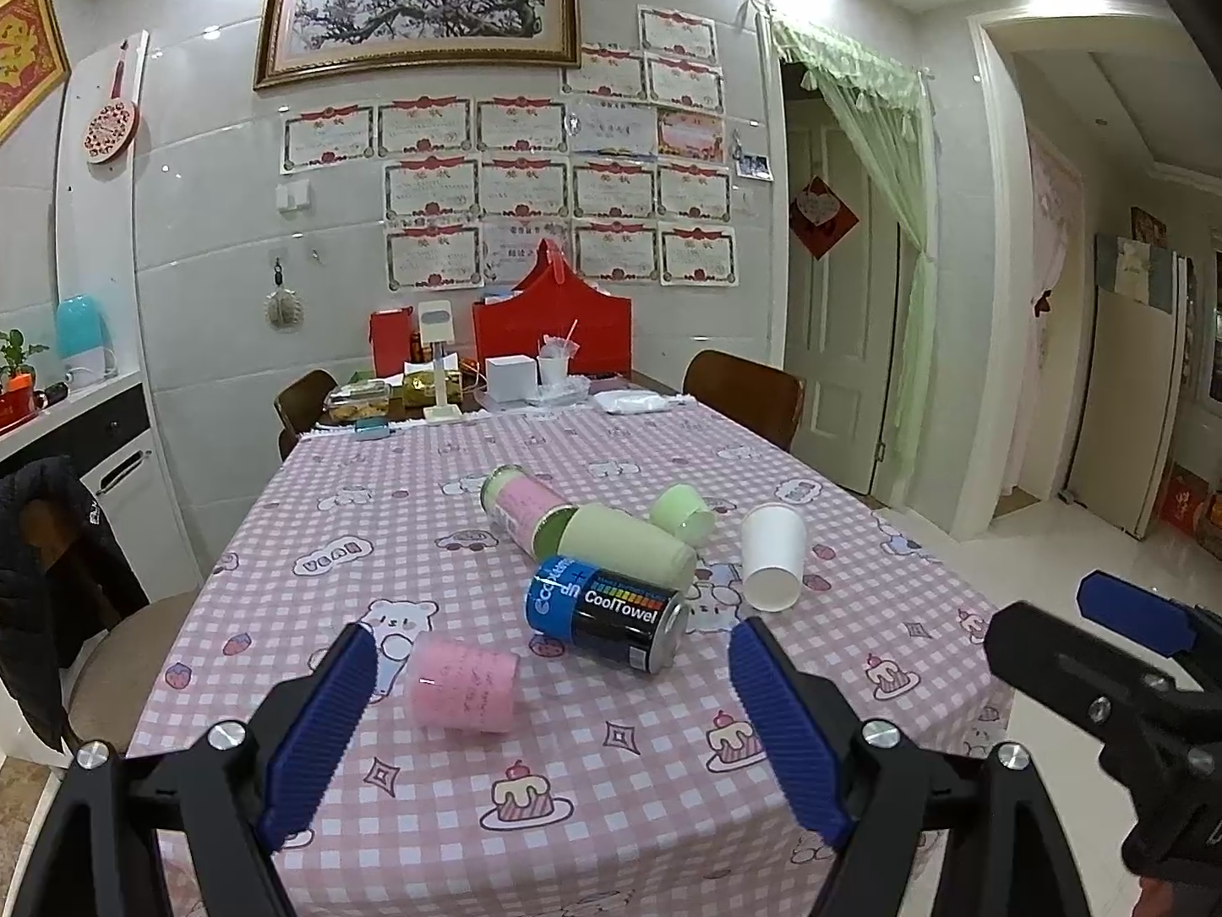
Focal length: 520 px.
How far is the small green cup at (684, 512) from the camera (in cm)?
56.8
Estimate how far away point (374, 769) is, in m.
0.29
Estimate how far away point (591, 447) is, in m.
0.84
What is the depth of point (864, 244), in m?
1.91
